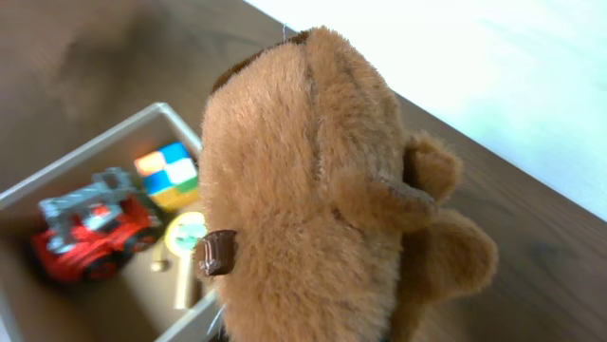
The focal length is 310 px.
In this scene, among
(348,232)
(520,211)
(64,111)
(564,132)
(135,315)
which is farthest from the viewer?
(64,111)

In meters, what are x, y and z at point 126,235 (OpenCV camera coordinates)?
(-0.170, 0.064, 0.298)

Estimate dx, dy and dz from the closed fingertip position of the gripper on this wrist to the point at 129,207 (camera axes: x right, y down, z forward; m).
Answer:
(-0.169, 0.003, 0.207)

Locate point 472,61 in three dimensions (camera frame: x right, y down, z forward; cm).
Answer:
(19.4, -12.2, 34.5)

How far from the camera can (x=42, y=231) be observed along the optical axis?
0.969ft

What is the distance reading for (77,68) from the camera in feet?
1.545

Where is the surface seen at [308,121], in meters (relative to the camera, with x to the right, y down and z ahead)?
(0.002, -0.011, 0.068)

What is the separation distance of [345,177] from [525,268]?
376mm

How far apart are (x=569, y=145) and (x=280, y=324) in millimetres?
410

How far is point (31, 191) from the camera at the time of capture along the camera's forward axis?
0.266 meters

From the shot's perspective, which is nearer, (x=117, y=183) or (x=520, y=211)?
(x=117, y=183)

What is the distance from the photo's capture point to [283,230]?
6.4 centimetres

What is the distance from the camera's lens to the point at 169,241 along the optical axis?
0.330 meters

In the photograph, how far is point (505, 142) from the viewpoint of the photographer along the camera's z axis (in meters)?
0.386

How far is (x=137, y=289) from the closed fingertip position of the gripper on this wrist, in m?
0.287

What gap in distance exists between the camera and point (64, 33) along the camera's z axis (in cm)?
51.1

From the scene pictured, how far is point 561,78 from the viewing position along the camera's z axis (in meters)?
0.298

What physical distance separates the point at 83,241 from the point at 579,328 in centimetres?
48.8

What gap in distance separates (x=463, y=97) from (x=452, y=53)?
0.059 m

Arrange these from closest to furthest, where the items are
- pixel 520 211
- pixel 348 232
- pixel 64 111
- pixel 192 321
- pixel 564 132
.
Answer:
1. pixel 348 232
2. pixel 192 321
3. pixel 564 132
4. pixel 520 211
5. pixel 64 111

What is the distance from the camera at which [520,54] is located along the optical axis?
308 millimetres

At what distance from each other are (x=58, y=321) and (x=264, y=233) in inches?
11.84

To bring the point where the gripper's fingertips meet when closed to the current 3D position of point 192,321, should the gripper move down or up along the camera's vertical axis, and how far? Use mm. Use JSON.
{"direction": "down", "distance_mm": 71}

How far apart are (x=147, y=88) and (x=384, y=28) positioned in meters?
0.344

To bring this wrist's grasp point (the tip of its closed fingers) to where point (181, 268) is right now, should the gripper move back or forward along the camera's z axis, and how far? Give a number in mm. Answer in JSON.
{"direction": "forward", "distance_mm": 227}

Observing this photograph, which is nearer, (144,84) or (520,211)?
(520,211)

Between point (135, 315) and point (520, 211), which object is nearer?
point (135, 315)
